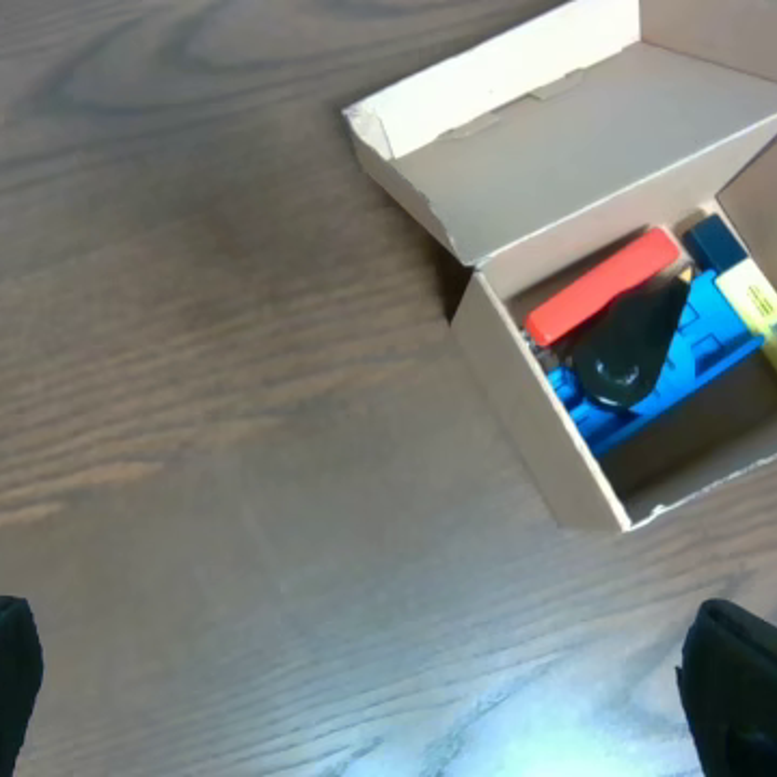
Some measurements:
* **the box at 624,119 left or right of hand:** Right
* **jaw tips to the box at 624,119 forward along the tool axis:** 327 mm
